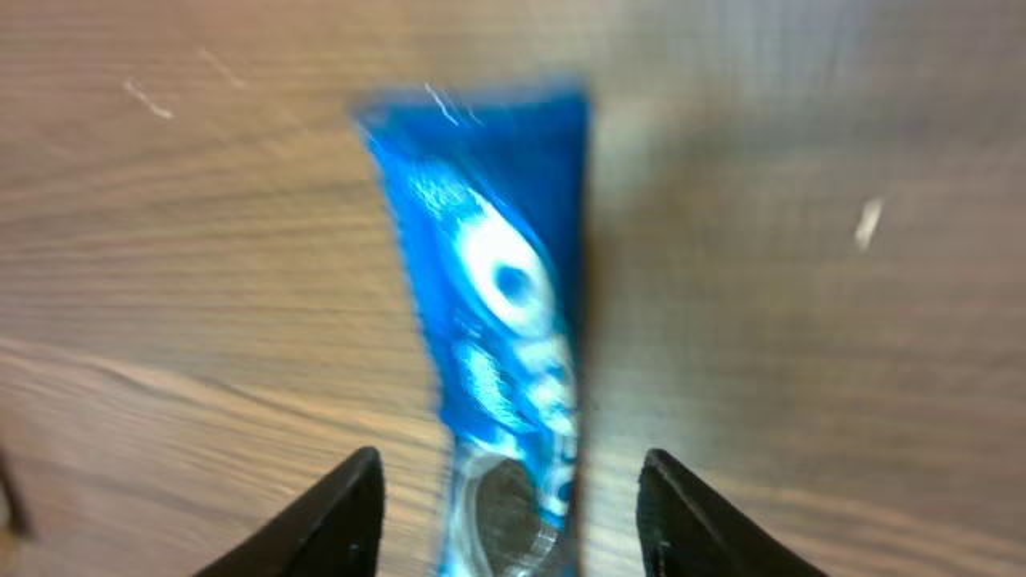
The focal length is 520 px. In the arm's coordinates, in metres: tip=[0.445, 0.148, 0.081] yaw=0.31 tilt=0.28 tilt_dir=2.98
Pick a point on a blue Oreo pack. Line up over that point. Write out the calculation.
Blue Oreo pack: at (478, 153)
Where the gripper would land: (557, 356)
Offset right in the picture ≈ -0.025 m
Offset up in the picture ≈ 0.054 m
Picture right, in the arm's axes = (cos(yaw), sin(yaw)) = (cos(0.31), sin(0.31)) = (0.952, 0.305)
Picture up, in the arm's axes = (-sin(yaw), cos(yaw)) = (-0.305, 0.952)
Move = offset right × picture right + offset up × picture up = -0.025 × (0.952, 0.305) + 0.054 × (-0.305, 0.952) = (-0.040, 0.044) m
Goal = tip + move = (0.445, 0.148) + (-0.040, 0.044) = (0.405, 0.192) m
Length of the move = √((-0.040)² + 0.044²) = 0.059 m
Lined up before the move (within 0.02 m)? 0.059 ≥ 0.02, so no
